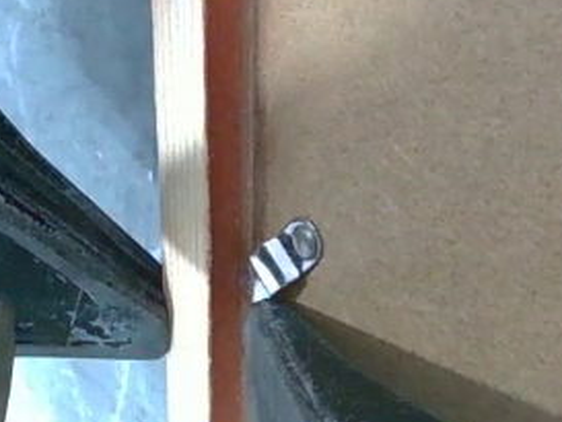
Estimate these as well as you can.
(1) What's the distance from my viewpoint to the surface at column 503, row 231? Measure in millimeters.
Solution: About 112 mm from the camera.
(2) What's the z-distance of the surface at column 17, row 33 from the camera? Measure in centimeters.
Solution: It's roughly 23.1 cm from the lens.
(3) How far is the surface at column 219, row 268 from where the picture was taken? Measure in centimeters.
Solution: Roughly 15.3 cm.
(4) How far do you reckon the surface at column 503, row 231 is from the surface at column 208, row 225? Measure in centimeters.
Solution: Estimated: 5.3 cm.
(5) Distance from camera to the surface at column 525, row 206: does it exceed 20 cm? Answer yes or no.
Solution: no
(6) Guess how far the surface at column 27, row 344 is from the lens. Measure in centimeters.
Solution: About 16.4 cm from the camera.
